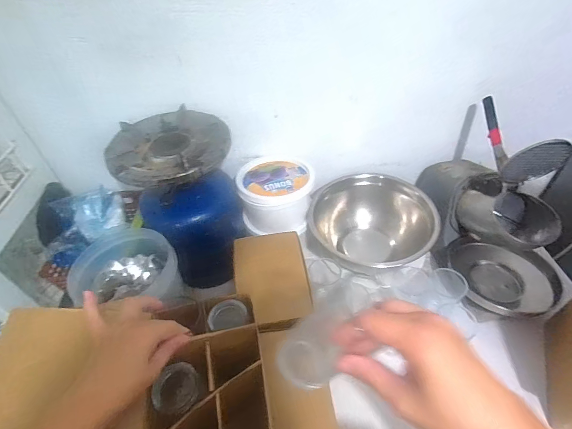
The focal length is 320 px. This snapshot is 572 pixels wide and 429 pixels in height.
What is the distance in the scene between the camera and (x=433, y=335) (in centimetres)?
22.2

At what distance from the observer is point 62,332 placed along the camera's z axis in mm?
358

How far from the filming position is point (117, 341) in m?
0.357

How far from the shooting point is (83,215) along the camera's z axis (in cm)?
71.0

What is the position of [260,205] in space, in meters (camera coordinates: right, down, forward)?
(-0.053, -0.019, 0.670)

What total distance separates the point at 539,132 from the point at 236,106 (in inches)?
31.06

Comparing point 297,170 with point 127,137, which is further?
point 297,170

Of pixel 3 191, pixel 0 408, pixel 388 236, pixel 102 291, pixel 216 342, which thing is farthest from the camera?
pixel 388 236

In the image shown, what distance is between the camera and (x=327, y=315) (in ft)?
2.064

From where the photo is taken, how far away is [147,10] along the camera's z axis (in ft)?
1.812

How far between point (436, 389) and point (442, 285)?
578 millimetres

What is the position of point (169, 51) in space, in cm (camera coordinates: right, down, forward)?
(-21.7, -30.4, 60.0)

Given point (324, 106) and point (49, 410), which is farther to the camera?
point (324, 106)

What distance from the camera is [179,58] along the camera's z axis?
611mm

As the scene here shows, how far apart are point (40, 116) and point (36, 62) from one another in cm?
11.8

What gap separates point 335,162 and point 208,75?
0.352 meters

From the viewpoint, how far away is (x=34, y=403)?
0.314 metres

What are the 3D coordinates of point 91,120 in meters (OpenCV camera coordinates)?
(-0.419, -0.201, 0.692)

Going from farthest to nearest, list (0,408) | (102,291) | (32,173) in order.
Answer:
(32,173) → (102,291) → (0,408)

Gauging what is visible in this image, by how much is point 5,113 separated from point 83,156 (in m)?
0.156

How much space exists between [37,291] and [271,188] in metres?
0.628

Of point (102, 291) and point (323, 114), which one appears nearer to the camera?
point (102, 291)

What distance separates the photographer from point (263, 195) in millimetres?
671
